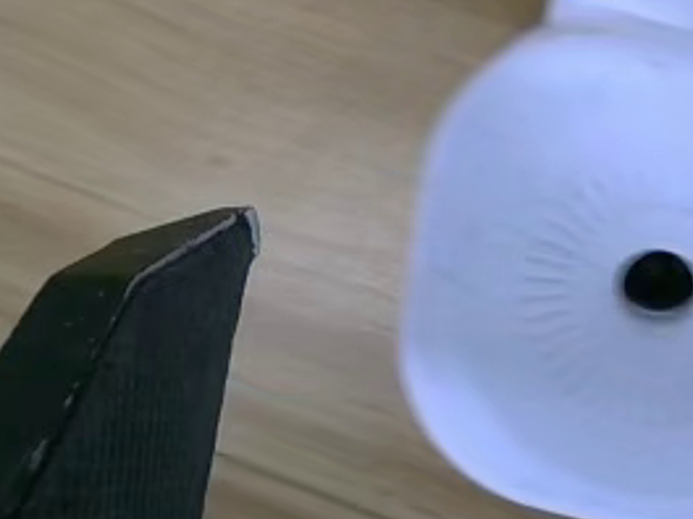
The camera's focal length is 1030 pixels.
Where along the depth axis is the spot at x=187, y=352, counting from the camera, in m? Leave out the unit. 0.090
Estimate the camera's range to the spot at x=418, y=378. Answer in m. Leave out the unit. 0.108
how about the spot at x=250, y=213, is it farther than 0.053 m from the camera yep
